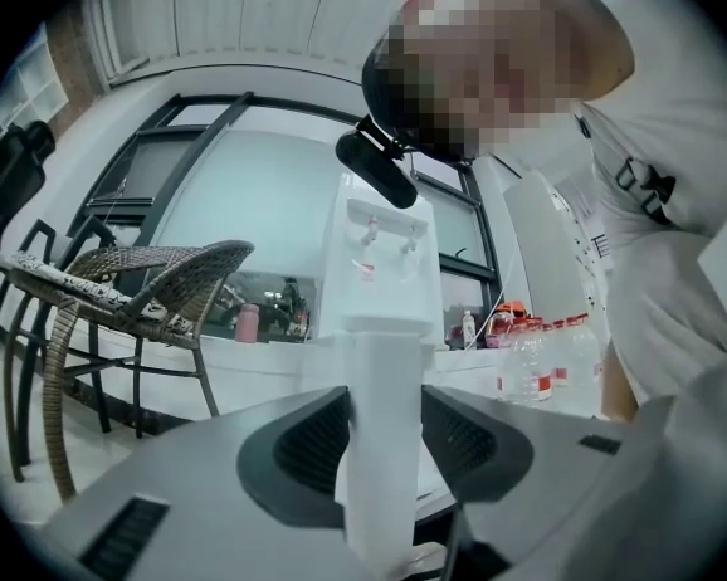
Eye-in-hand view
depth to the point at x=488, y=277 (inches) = 57.9
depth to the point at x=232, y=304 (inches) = 36.5
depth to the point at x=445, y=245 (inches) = 57.5
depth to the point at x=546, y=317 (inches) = 39.5
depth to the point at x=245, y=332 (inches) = 23.7
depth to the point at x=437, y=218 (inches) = 59.6
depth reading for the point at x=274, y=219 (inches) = 43.1
